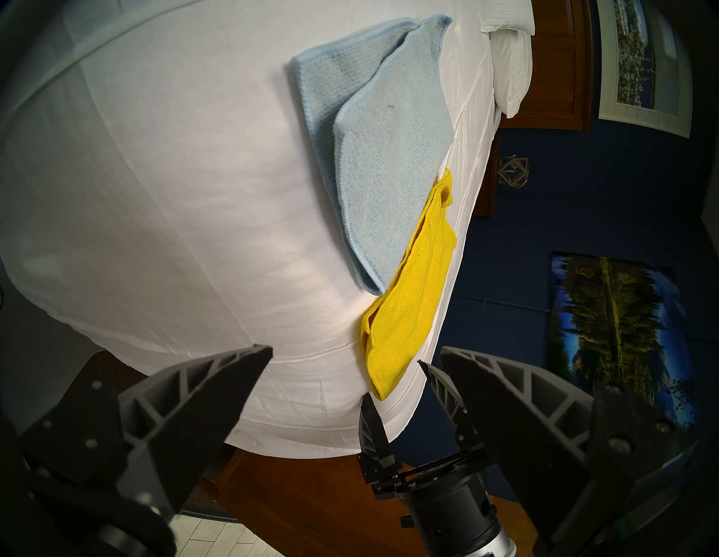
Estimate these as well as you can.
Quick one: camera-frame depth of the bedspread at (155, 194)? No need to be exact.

around 11 cm

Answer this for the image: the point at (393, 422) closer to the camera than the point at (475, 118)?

yep

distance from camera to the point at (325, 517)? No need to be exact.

around 76 cm

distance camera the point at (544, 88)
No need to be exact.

around 149 cm

